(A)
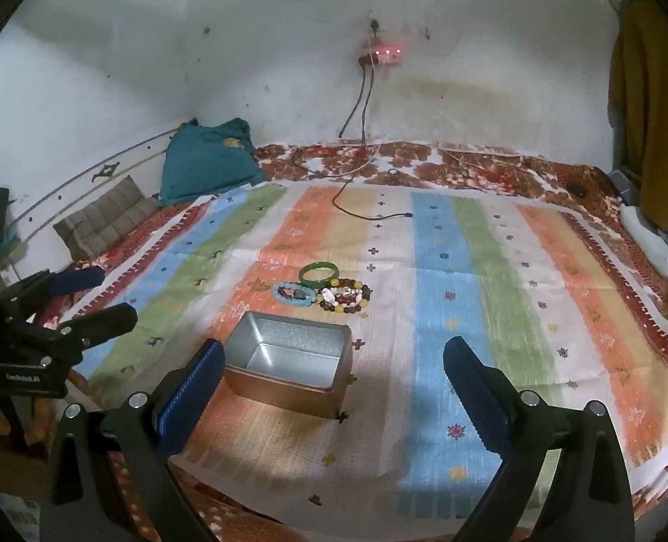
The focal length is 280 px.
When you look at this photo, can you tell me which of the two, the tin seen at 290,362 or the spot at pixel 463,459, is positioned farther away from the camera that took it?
tin seen at 290,362
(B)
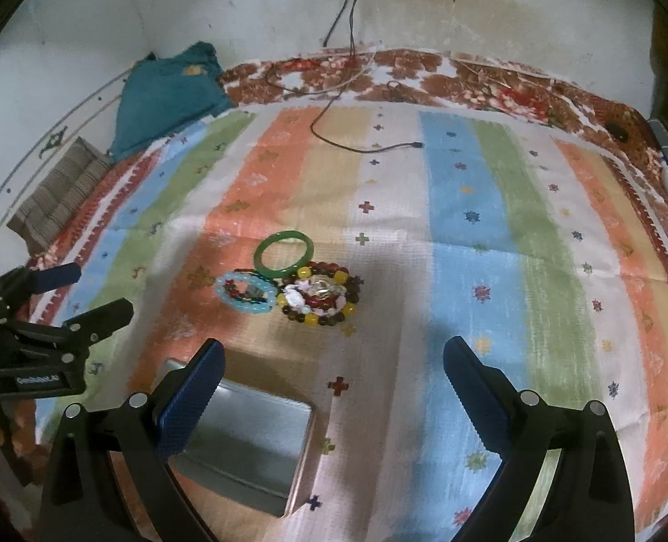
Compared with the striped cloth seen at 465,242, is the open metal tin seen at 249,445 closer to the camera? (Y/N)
Y
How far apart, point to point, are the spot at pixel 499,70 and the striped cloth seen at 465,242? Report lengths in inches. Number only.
28.1
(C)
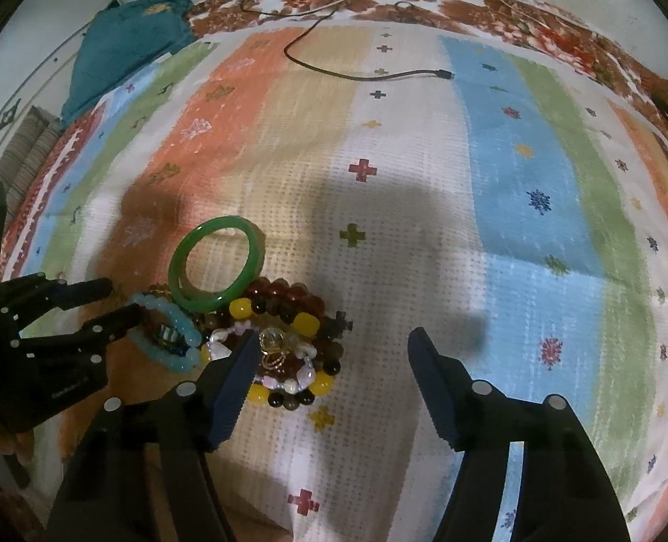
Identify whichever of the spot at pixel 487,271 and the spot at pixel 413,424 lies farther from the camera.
spot at pixel 487,271
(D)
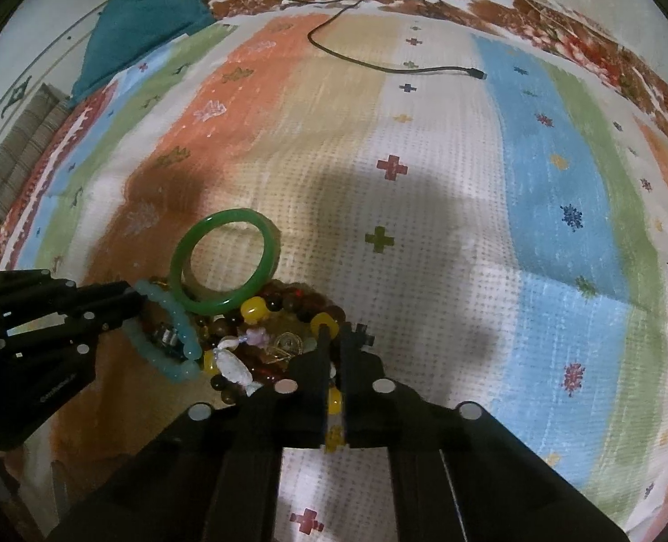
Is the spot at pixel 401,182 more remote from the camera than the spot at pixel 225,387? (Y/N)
Y
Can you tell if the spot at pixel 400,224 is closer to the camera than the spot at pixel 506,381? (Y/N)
N
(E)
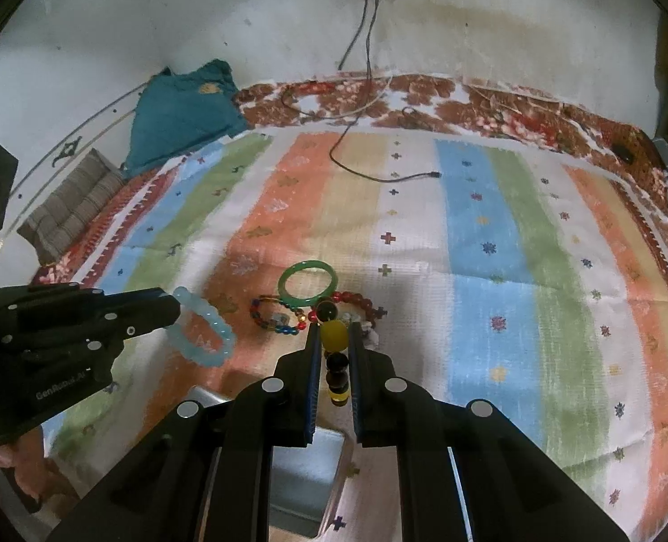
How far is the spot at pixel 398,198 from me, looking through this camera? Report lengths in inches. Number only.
16.4
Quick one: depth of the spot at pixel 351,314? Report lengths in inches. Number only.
12.0
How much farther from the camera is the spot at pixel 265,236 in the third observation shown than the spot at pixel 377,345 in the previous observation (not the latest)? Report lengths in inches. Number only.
1.8
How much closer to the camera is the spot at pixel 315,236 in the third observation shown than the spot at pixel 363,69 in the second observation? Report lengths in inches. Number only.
18.4
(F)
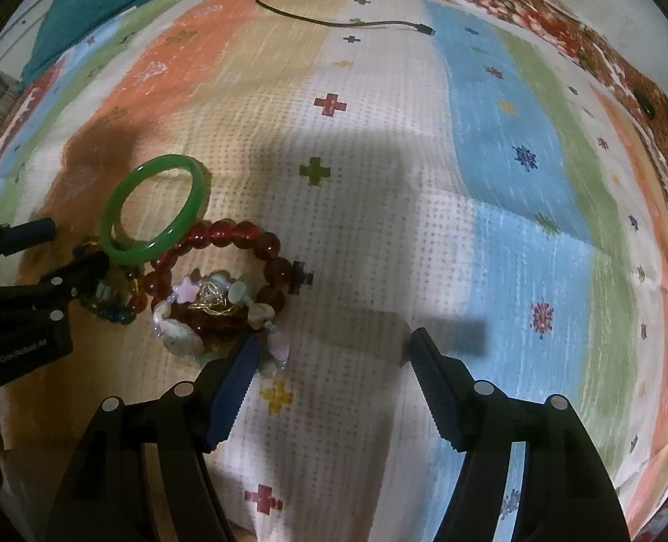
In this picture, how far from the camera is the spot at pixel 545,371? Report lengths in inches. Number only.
4.6
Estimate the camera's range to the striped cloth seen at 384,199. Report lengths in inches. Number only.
5.2
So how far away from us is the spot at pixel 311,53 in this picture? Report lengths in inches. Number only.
6.7
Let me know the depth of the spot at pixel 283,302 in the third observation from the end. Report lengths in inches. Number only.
5.7
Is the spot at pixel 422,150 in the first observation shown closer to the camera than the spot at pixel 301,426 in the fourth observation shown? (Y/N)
N
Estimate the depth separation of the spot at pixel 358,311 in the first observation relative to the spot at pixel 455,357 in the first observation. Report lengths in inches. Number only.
12.7
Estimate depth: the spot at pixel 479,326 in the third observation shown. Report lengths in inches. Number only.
5.6
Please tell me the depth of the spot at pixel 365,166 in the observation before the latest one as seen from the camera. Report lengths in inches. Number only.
19.1
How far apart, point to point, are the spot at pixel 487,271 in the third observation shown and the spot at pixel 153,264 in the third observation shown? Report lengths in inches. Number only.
9.4
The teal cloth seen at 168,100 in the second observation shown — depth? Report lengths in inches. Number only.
23.7
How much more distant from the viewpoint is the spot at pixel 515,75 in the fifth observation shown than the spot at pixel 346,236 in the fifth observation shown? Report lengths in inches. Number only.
8.0
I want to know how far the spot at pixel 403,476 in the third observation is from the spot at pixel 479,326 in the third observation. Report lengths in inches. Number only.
3.8
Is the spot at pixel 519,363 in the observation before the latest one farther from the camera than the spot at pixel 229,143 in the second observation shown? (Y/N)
N
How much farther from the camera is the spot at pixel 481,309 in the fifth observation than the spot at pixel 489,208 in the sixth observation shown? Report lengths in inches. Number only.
5.8
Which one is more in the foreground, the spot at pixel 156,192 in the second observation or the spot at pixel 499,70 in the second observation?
spot at pixel 156,192 in the second observation
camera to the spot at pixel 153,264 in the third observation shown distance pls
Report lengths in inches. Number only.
7.3
